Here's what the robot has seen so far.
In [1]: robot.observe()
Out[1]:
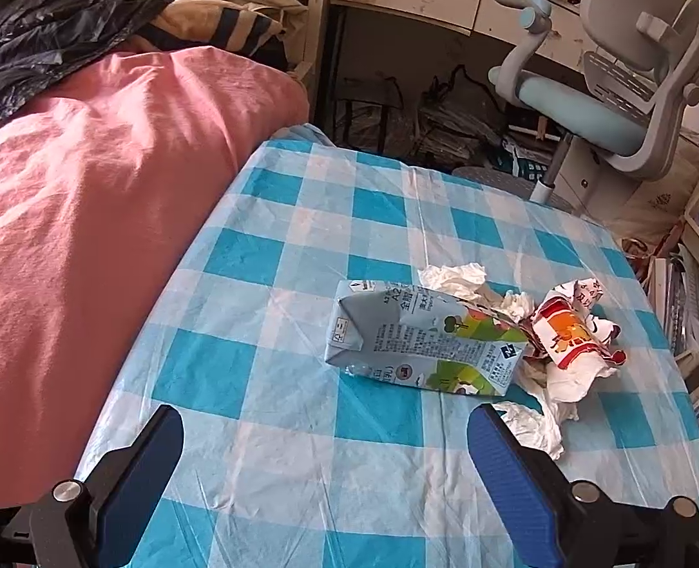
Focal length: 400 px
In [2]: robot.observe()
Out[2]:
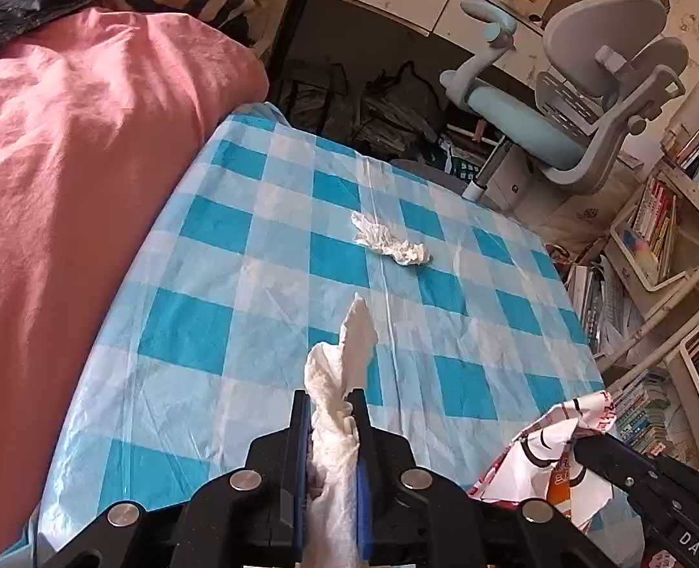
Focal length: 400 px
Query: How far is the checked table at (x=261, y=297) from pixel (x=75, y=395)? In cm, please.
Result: 14.3
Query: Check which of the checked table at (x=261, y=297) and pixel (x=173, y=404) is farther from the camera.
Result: checked table at (x=261, y=297)
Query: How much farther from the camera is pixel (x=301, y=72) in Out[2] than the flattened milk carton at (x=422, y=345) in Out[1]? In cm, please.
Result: 106.9
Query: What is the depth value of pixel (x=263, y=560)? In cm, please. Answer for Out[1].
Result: 15.2
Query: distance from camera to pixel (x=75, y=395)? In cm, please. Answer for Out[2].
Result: 17.1
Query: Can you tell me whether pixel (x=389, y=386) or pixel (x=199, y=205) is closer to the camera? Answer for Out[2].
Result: pixel (x=389, y=386)
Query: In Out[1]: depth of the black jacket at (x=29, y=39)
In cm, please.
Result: 41.5
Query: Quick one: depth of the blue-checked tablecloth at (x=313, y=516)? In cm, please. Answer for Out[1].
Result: 17.6
